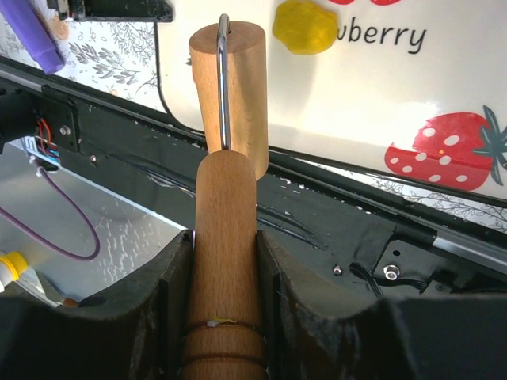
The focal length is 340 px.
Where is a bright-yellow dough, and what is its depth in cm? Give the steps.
Position in the image: (306, 24)
Edges: (272, 27), (337, 27)
Size in pixels = 337 − 272 = 65 px
Physical size ≈ 5.0 cm
Distance = focal length × physical size / size in pixels = 340 × 5.0 / 65 = 26.2 cm
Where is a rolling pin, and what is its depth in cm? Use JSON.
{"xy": [224, 346], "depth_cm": 10.6}
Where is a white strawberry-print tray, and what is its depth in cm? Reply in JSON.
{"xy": [420, 103], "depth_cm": 25.4}
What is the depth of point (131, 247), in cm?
53.5
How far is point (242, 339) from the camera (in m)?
0.108
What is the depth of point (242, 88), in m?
0.180
